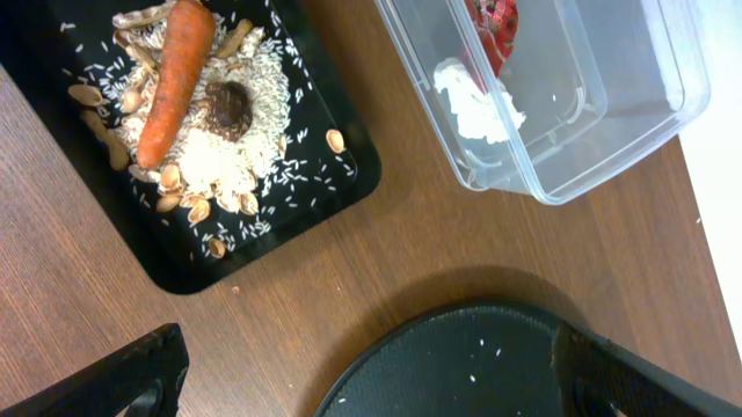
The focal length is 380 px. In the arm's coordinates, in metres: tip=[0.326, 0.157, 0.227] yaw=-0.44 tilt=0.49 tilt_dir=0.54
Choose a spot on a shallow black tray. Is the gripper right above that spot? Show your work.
Shallow black tray: pixel (37, 50)
Where the gripper would land: (295, 236)
Error right in the image ~ -0.176 m
Error up in the image ~ 0.134 m
Image right, in the arm's axes = (cos(yaw), sin(yaw)) = (cos(-0.44), sin(-0.44)) = (0.905, -0.426)
Image up, in the arm's axes = (-sin(yaw), cos(yaw)) = (0.426, 0.905)
Move = error right * image right + error up * image up = -0.176 * (0.905, -0.426) + 0.134 * (0.426, 0.905) = (-0.102, 0.196) m
Target = tip + move = (0.326, 0.157) + (-0.102, 0.196) = (0.224, 0.353) m
Distance to move = sqrt((-0.102)**2 + 0.196**2) = 0.221 m
Lined up (within 0.02 m)? 0.221 >= 0.02, so no
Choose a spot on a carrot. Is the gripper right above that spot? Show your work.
Carrot: pixel (191, 27)
Where the gripper would land: (295, 236)
Error right in the image ~ -0.072 m
Error up in the image ~ 0.151 m
Image right, in the arm's axes = (cos(yaw), sin(yaw)) = (cos(-0.44), sin(-0.44)) = (0.905, -0.426)
Image up, in the arm's axes = (-sin(yaw), cos(yaw)) = (0.426, 0.905)
Move = error right * image right + error up * image up = -0.072 * (0.905, -0.426) + 0.151 * (0.426, 0.905) = (-0.001, 0.167) m
Target = tip + move = (0.326, 0.157) + (-0.001, 0.167) = (0.325, 0.324) m
Distance to move = sqrt((-0.001)**2 + 0.167**2) = 0.167 m
Lined up (within 0.02 m)? 0.167 >= 0.02, so no
